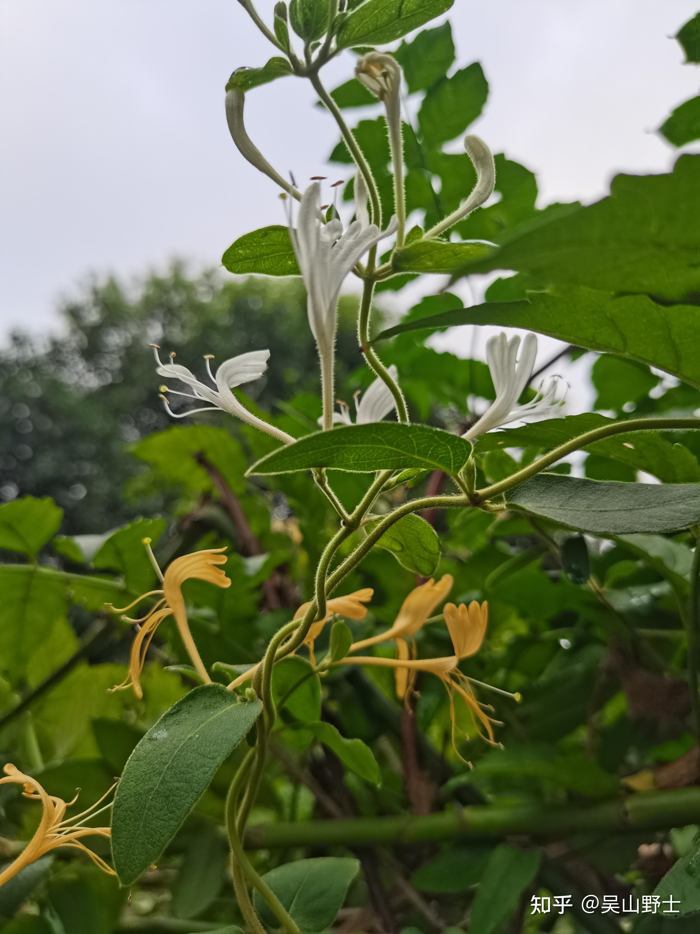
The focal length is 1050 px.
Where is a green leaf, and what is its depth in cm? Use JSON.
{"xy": [370, 449], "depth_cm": 15.2}
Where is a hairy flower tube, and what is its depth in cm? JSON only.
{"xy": [329, 275], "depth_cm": 16.5}
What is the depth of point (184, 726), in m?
0.16
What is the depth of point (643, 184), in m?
0.13
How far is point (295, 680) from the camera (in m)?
0.21
